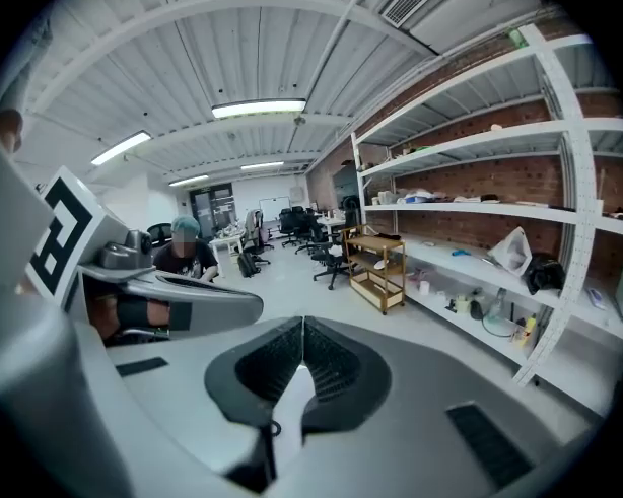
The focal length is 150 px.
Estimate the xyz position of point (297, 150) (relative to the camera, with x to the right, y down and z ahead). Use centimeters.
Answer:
(-39.0, -291.1, 403.6)

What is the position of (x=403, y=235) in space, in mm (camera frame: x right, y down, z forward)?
(1227, -171, 1877)

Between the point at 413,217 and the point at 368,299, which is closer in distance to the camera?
the point at 368,299

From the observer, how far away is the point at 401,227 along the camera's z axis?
2.021 metres

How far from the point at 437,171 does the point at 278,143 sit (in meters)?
3.536

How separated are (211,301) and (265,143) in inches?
165.69

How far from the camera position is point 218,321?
0.096 meters

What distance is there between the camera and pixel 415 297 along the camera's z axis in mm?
1264

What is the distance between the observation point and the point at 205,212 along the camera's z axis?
15.364 ft

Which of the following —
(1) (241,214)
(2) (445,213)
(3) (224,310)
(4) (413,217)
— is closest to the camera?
(3) (224,310)

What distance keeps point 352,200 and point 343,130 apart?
1.950m

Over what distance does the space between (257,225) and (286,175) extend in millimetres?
3002

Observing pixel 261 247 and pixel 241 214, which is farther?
pixel 241 214

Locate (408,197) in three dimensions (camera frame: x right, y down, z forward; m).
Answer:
(0.988, -0.520, 1.370)

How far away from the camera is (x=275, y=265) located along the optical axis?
10.446 ft

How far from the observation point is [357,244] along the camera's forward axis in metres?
1.537

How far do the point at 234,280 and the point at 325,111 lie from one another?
11.611 feet

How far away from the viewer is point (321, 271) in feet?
8.459

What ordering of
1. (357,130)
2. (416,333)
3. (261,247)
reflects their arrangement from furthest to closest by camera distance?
1. (261,247)
2. (357,130)
3. (416,333)

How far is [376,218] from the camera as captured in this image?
250.3cm

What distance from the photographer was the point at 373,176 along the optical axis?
1.801 m

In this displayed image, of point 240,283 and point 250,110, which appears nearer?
point 250,110

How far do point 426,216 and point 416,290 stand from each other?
0.916 meters
